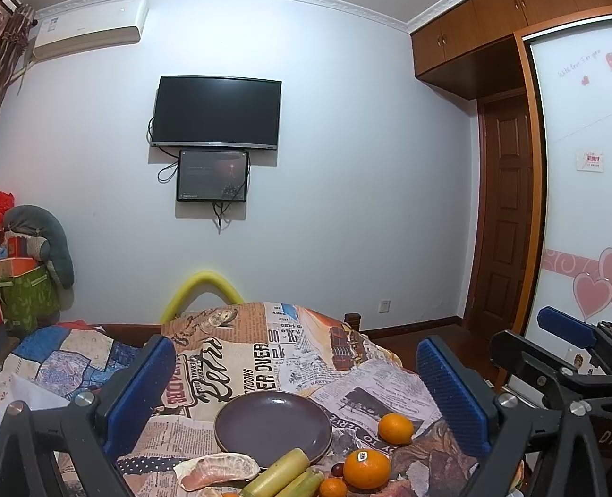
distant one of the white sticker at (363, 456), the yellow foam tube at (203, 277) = The yellow foam tube
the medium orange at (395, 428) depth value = 0.39 meters
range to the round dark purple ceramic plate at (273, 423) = 0.44 meters
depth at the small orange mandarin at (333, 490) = 0.27 meters
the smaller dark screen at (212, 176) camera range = 1.50 meters
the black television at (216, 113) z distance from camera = 1.46 meters
